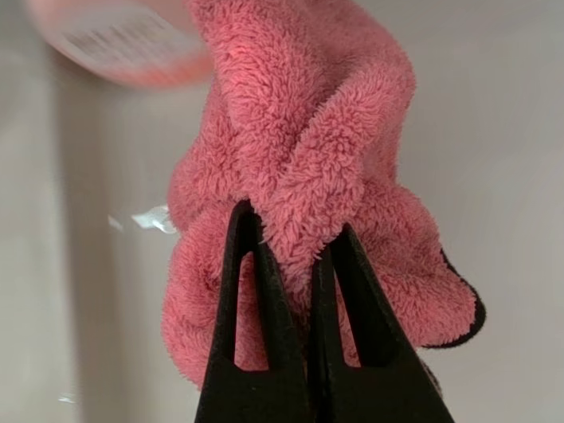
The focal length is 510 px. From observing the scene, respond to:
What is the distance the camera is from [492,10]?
12.30 inches

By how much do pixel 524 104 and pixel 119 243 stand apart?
0.270m

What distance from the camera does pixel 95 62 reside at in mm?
278

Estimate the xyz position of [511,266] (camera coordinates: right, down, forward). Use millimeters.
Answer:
(132, 32, 301)

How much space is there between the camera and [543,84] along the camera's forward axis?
0.305 m

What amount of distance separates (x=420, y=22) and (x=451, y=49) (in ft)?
0.083

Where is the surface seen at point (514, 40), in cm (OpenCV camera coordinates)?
(13.5, -10.0, 30.9)

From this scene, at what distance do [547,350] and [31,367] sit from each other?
35.9 centimetres

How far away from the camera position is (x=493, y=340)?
0.986ft

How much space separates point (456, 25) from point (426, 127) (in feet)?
0.210

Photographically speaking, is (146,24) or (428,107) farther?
(428,107)

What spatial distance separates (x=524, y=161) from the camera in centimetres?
30.4

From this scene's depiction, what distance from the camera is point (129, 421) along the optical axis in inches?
13.23

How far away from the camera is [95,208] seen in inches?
13.74

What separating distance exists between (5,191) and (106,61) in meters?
0.166

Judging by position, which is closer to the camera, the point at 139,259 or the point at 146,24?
the point at 146,24

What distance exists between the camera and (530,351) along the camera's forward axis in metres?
0.297

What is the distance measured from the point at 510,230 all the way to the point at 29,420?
36.4 cm

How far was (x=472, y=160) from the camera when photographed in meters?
0.310

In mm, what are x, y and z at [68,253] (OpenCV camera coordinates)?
(-135, 27, 313)
